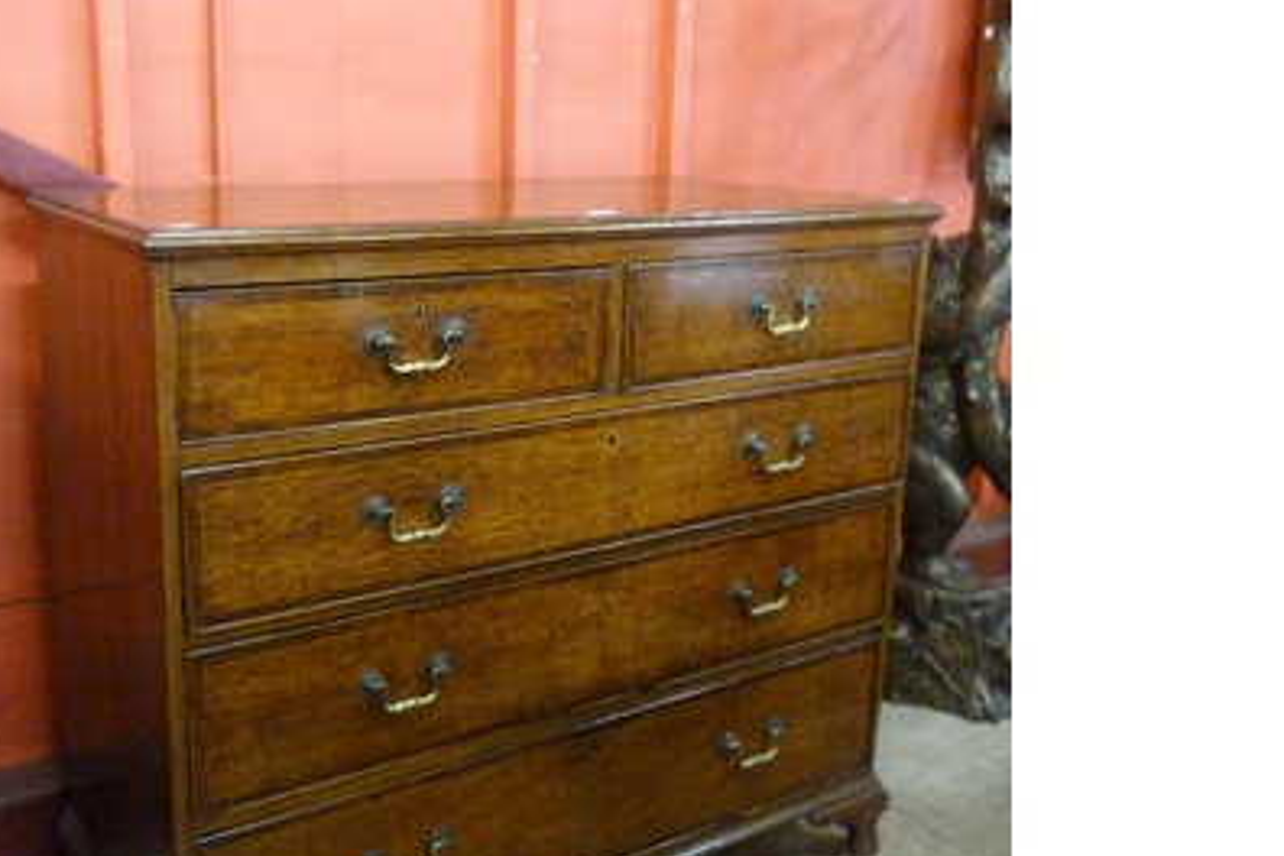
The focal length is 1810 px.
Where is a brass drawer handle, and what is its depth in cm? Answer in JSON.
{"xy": [406, 368], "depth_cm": 192.8}
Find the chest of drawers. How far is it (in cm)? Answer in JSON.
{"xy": [455, 565], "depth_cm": 203.4}
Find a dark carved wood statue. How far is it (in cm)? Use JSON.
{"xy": [964, 380], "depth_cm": 302.0}
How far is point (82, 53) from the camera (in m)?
2.284
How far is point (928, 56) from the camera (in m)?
3.178
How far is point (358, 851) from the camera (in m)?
2.057
